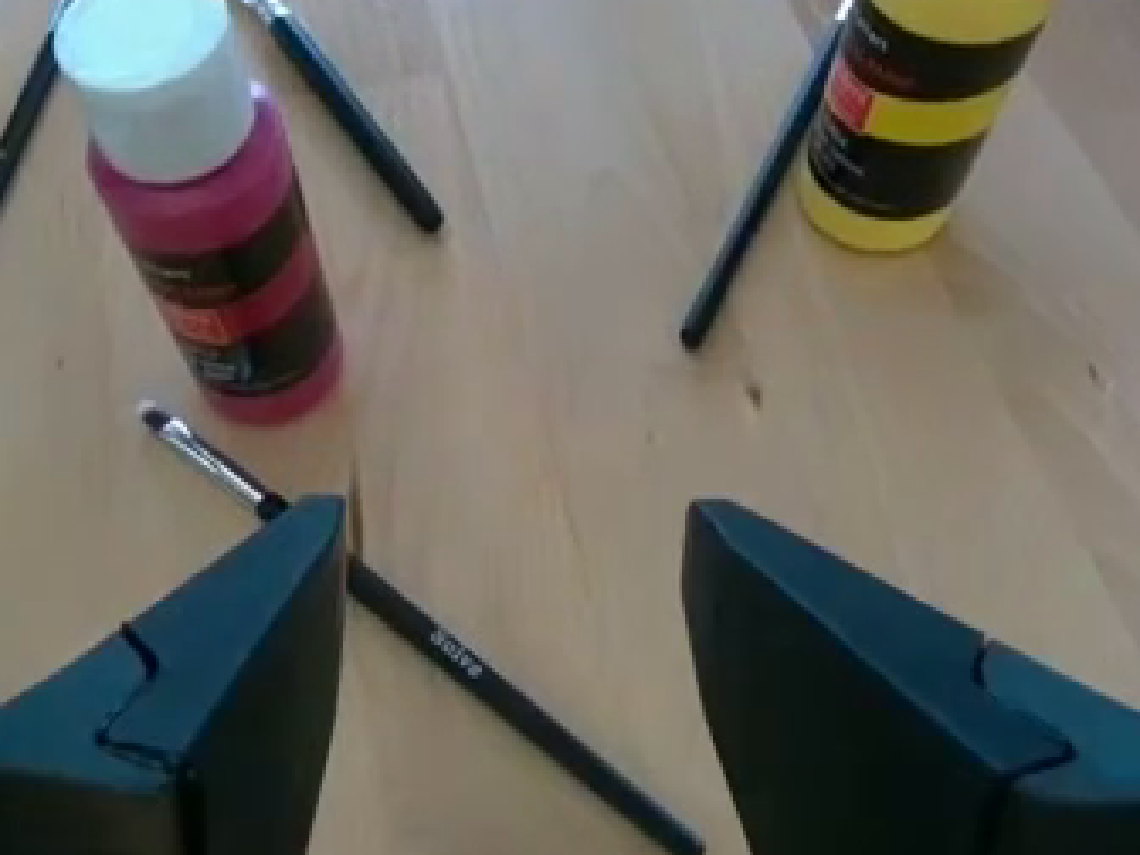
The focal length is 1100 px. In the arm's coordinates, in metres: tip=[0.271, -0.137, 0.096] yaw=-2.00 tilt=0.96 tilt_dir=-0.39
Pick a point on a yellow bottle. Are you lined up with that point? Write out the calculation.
Yellow bottle: at (944, 8)
Spot straight below the gripper: (510, 794)
Offset right in the image: about 0.083 m
Offset up in the image: about 0.113 m
Image right, in the arm's axes = (cos(yaw), sin(yaw)) = (cos(-2.00), sin(-2.00)) = (-0.416, -0.909)
Image up, in the arm's axes = (-sin(yaw), cos(yaw)) = (0.909, -0.416)
Move = offset right * image right + offset up * image up = 0.083 * (-0.416, -0.909) + 0.113 * (0.909, -0.416) = (0.068, -0.122) m
Target = tip + move = (0.271, -0.137) + (0.068, -0.122) = (0.339, -0.259) m
Length of the move = sqrt(0.068^2 + (-0.122)^2) = 0.140 m
Lined up (within 0.02 m)? 0.140 >= 0.02, so no
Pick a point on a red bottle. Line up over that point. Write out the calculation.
Red bottle: at (205, 208)
Spot straight below the gripper: (510, 794)
Offset right in the image: about -0.045 m
Offset up in the image: about 0.075 m
Image right, in the arm's axes = (cos(yaw), sin(yaw)) = (cos(-2.00), sin(-2.00)) = (-0.416, -0.909)
Image up, in the arm's axes = (-sin(yaw), cos(yaw)) = (0.909, -0.416)
Move = offset right * image right + offset up * image up = -0.045 * (-0.416, -0.909) + 0.075 * (0.909, -0.416) = (0.087, 0.010) m
Target = tip + move = (0.271, -0.137) + (0.087, 0.010) = (0.358, -0.127) m
Length of the move = sqrt(0.087^2 + 0.010^2) = 0.088 m
Lined up before moving (within 0.02 m)? 0.088 >= 0.02, so no
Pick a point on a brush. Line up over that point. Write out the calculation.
Brush: at (435, 646)
Spot straight below the gripper: (510, 794)
Offset right in the image: about -0.012 m
Offset up in the image: about 0.026 m
Image right, in the arm's axes = (cos(yaw), sin(yaw)) = (cos(-2.00), sin(-2.00)) = (-0.416, -0.909)
Image up, in the arm's axes = (-sin(yaw), cos(yaw)) = (0.909, -0.416)
Move = offset right * image right + offset up * image up = -0.012 * (-0.416, -0.909) + 0.026 * (0.909, -0.416) = (0.029, 0.000) m
Target = tip + move = (0.271, -0.137) + (0.029, 0.000) = (0.300, -0.137) m
Length of the move = sqrt(0.029^2 + 0.000^2) = 0.029 m
Lined up before moving (within 0.02 m)? 0.029 >= 0.02, so no
